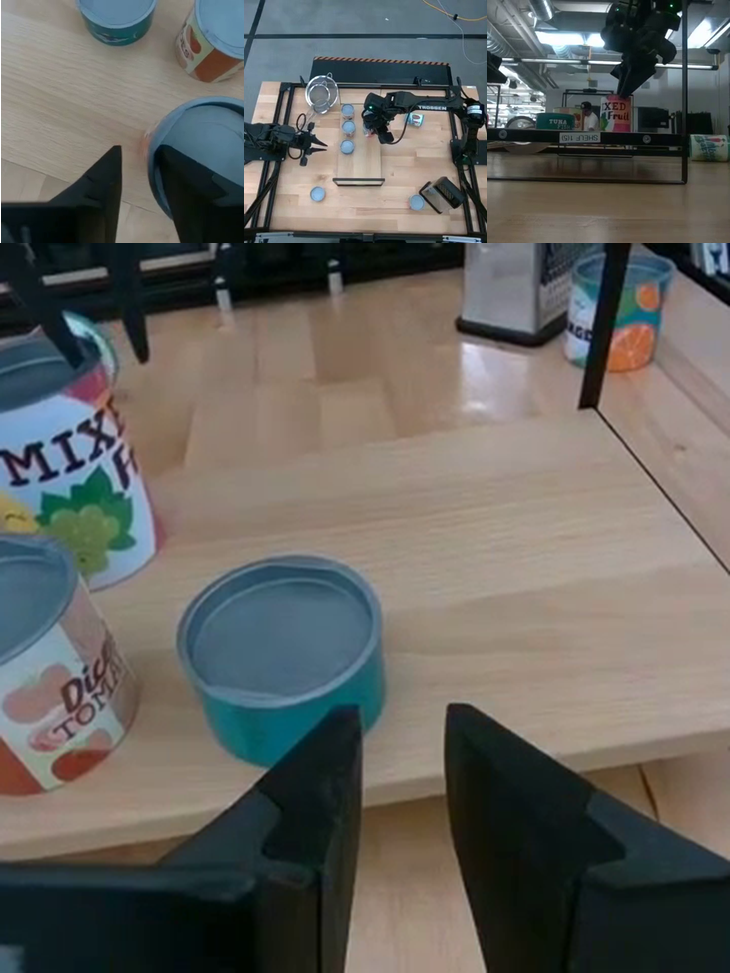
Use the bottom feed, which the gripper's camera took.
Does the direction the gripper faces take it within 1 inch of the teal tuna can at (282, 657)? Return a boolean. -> false
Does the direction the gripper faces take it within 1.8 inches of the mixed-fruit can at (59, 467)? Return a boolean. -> false
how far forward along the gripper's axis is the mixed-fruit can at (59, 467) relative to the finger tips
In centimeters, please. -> around 14.8 centimeters
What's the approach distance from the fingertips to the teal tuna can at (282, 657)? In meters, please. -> around 0.091 meters
